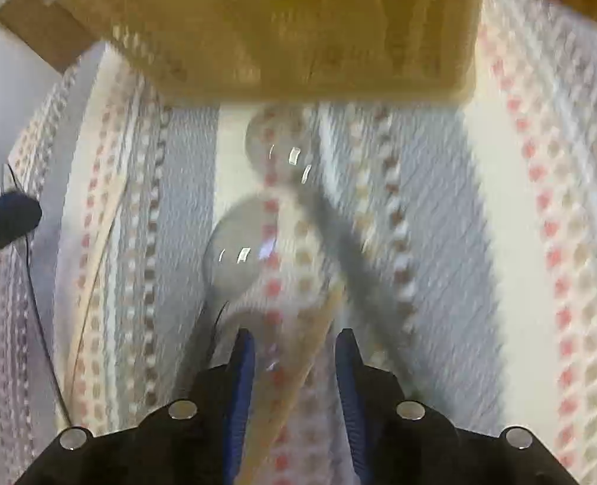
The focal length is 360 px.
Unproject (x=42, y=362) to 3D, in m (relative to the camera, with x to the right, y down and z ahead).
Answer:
(-0.182, 0.083, 0.202)

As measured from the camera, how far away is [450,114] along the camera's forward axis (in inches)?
6.34

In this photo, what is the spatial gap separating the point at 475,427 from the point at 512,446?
0.073 metres

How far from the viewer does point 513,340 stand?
5.12 inches

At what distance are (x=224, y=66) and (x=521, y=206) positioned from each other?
166 millimetres

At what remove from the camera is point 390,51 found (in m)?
0.151

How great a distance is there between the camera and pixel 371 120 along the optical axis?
172 mm

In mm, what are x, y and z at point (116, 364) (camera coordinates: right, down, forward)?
(-104, 69, 182)

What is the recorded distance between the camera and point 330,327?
0.505 ft

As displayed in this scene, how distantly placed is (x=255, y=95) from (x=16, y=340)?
0.255m

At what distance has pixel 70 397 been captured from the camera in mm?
187

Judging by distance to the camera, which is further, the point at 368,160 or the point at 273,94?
the point at 273,94

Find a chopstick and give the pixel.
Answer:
[281,403]

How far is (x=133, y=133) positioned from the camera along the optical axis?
0.722 ft

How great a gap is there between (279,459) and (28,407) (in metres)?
0.205

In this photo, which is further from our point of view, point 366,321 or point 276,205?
point 276,205

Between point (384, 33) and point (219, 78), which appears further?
point (219, 78)

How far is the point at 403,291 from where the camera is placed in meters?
0.149
